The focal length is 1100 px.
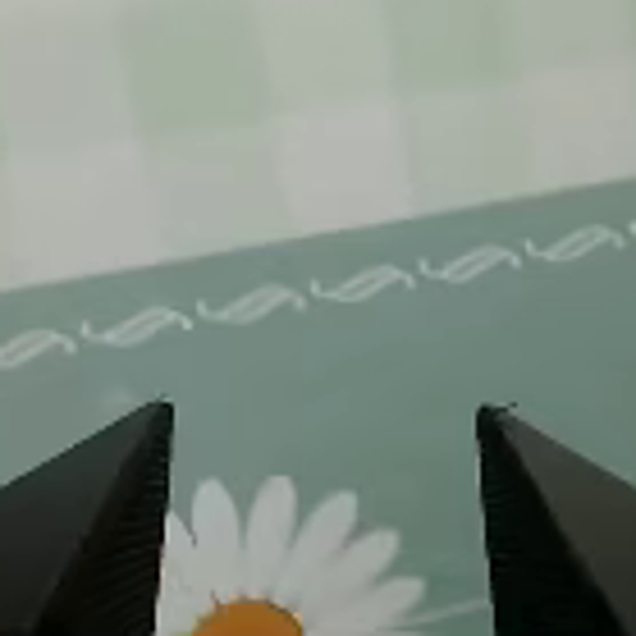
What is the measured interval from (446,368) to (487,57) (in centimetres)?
9.9

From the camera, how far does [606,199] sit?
1.159 ft

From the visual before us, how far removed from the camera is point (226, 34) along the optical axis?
0.326 metres

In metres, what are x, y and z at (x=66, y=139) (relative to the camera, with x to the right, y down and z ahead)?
(-0.074, -0.053, 0.324)

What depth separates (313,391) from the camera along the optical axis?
34.8 centimetres

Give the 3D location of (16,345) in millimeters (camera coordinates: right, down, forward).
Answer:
(-90, 8, 331)

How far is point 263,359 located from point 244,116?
7.5cm

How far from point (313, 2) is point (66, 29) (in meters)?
0.074

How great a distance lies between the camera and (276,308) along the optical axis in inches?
13.47

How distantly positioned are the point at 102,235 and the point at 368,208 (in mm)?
81

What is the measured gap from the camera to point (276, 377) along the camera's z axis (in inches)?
13.59

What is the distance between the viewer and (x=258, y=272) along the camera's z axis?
340mm

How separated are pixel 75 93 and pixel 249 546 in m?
0.150

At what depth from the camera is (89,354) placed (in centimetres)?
33.5

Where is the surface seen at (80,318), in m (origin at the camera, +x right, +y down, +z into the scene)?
(-0.072, 0.000, 0.333)

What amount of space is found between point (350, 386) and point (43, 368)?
0.094m

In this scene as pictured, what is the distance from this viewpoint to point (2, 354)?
13.01 inches

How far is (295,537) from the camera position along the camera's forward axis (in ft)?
1.157
